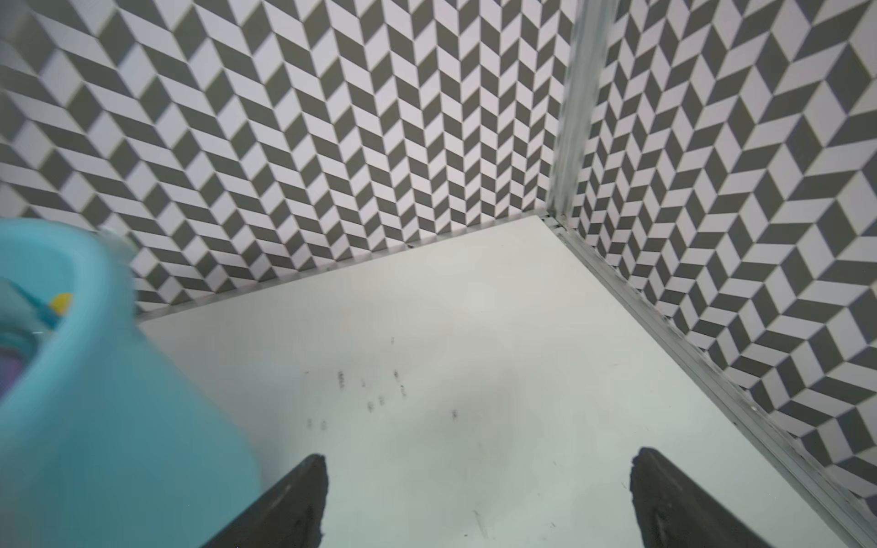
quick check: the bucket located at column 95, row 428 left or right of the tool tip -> Left
